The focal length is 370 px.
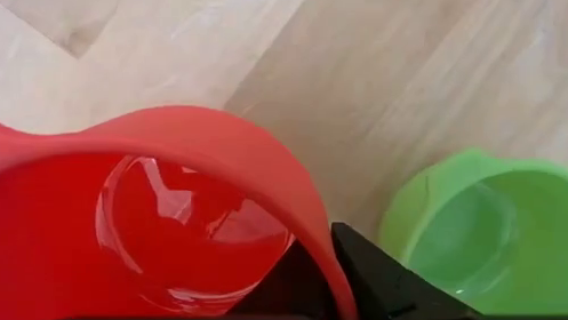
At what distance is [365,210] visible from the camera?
144 millimetres

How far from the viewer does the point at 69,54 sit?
0.127 metres

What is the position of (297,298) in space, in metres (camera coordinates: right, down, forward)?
(0.002, 0.024, 0.062)

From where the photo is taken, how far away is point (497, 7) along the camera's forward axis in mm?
136

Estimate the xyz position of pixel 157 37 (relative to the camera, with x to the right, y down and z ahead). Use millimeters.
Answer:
(-43, -41, 129)

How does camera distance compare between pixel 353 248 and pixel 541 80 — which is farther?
pixel 541 80

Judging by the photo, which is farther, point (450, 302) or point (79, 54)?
point (79, 54)

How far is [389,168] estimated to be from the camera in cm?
14.2

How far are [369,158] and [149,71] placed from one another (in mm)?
85

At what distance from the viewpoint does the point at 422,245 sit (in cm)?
14.5

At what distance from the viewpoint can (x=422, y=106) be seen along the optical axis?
139mm

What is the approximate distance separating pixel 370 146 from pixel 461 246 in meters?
0.056

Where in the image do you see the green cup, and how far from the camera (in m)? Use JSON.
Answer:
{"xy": [509, 240], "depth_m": 0.144}

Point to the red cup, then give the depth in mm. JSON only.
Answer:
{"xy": [133, 246], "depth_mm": 126}

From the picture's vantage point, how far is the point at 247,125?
0.416 ft

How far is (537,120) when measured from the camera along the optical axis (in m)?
0.144

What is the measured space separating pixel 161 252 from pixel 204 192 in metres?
0.026

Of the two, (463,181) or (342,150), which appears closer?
(463,181)

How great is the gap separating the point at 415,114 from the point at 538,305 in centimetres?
8.4
